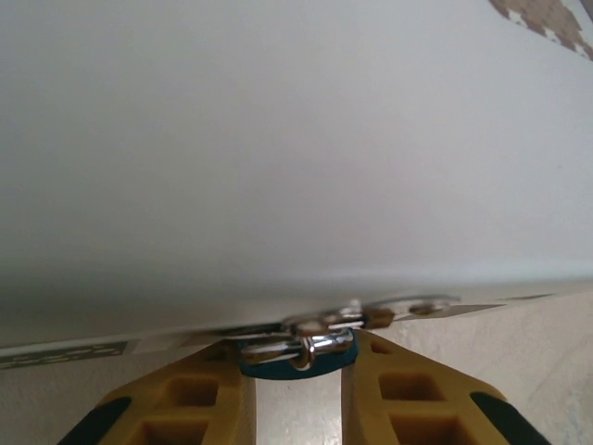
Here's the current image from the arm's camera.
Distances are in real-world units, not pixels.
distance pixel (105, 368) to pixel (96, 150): 87 mm
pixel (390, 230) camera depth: 58 mm
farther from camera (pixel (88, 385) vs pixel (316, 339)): pixel (88, 385)
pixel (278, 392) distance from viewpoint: 127 mm
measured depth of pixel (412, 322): 163 mm
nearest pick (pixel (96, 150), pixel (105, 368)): pixel (96, 150)
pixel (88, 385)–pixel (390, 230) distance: 97 mm
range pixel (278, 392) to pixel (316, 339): 69 mm
